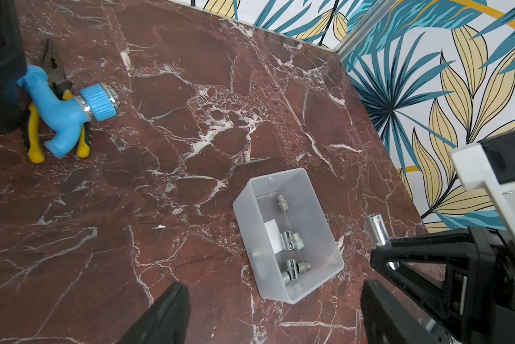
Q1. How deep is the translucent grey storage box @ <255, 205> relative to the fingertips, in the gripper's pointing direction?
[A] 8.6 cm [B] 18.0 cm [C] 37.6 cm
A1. B

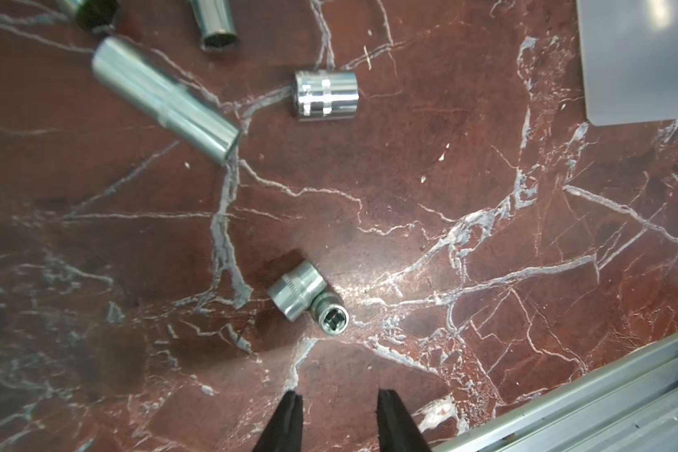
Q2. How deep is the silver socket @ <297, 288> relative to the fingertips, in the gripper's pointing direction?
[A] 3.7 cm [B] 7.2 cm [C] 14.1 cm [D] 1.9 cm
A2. A

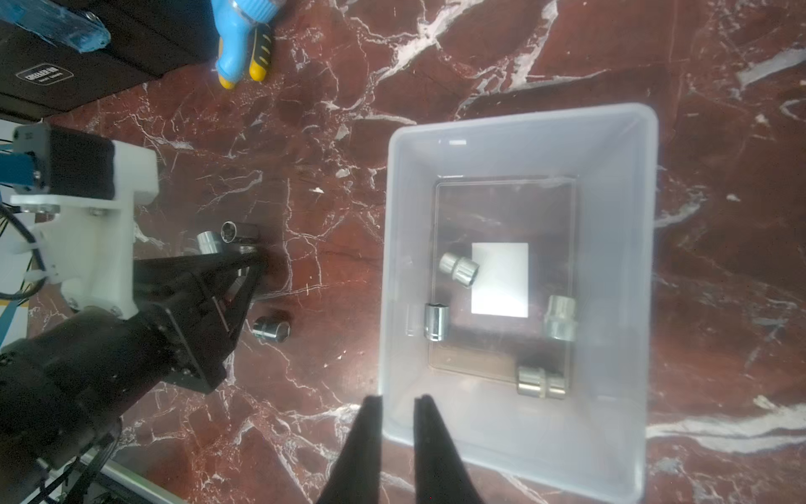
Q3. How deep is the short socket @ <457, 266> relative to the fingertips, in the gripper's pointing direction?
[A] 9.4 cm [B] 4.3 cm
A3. A

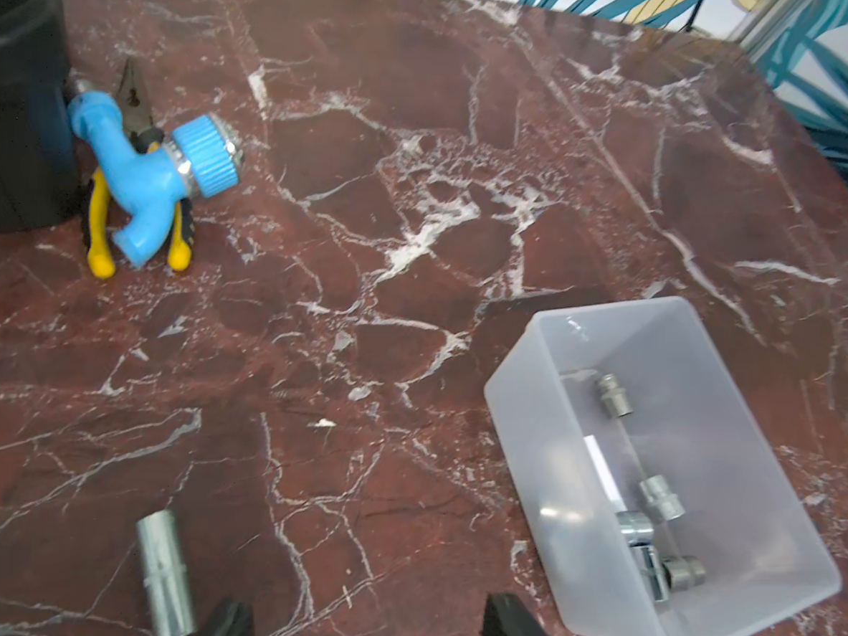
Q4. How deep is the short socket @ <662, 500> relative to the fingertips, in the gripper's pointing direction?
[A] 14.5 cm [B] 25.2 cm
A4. A

